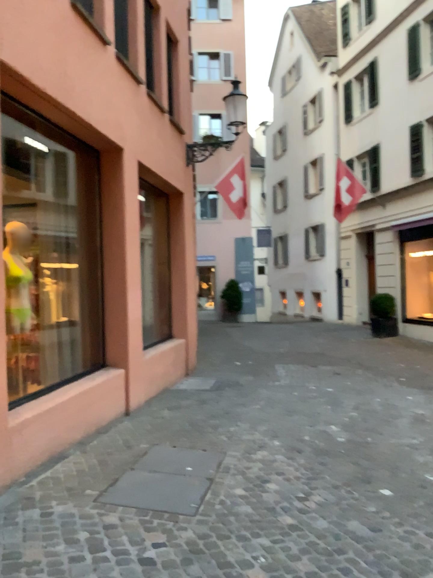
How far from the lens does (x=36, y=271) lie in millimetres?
4594

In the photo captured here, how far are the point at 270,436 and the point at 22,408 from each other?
2.38m

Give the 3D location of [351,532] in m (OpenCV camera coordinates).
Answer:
(0.85, 1.56, 3.01)

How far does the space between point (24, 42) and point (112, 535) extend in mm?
3522

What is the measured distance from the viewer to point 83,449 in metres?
4.15

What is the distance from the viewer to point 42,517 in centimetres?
296

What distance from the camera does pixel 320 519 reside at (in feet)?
10.4

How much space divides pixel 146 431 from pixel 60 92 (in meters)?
3.21

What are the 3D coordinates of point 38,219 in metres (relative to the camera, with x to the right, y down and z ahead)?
(-1.70, -0.61, 4.65)

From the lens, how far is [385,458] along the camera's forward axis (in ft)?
14.3

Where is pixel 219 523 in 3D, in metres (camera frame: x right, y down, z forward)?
(0.02, 1.49, 3.00)

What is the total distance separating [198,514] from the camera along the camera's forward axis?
10.2 feet

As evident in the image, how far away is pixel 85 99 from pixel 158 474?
3.56m

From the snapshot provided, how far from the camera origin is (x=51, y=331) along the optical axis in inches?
189

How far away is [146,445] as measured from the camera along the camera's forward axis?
4.34 metres

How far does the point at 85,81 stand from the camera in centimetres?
486
